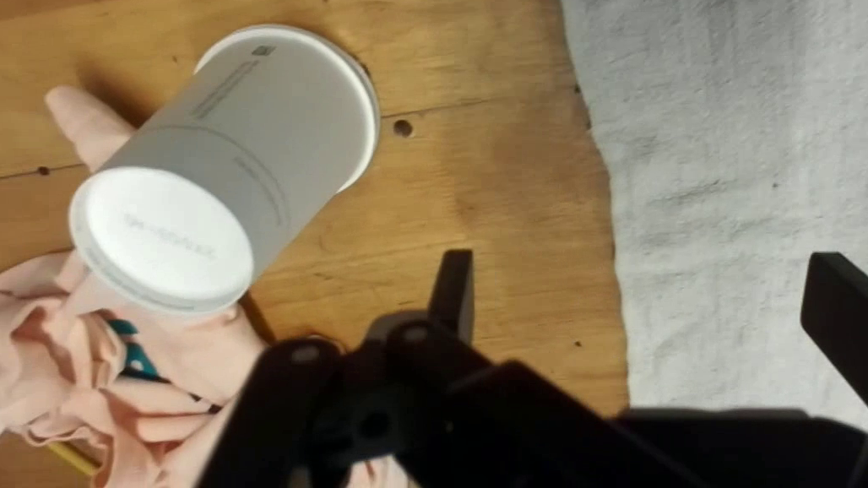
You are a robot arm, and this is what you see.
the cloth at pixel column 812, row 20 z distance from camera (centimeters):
27
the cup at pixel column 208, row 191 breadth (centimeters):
7
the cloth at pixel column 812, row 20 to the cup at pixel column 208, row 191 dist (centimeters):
25
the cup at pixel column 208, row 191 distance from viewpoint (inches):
8
